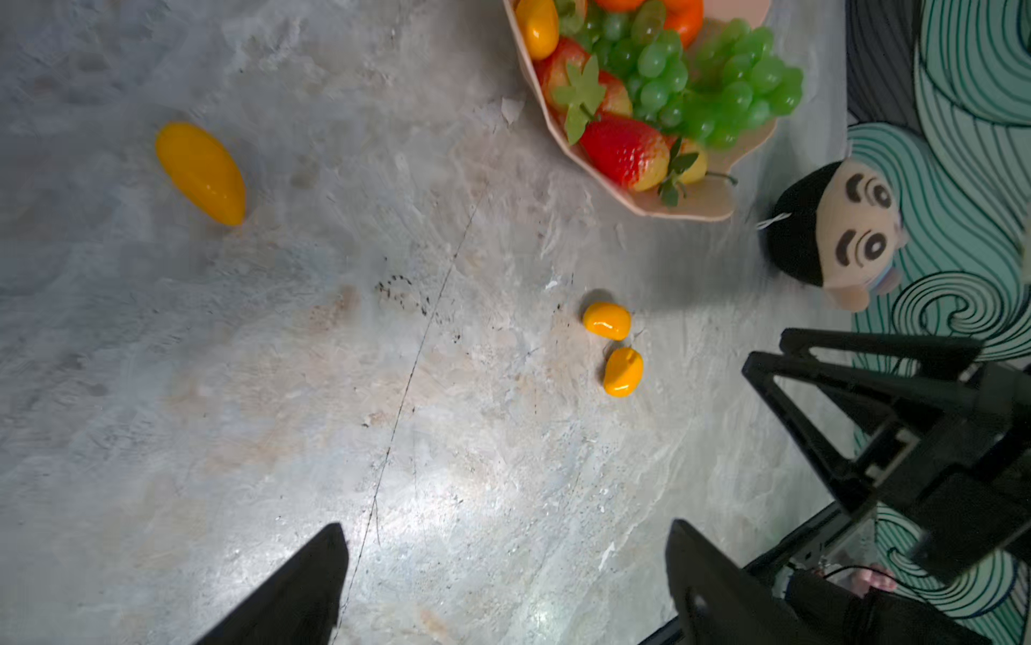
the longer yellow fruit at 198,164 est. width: 23mm
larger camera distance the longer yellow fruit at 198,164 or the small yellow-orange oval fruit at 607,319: the small yellow-orange oval fruit
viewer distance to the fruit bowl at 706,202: 249mm
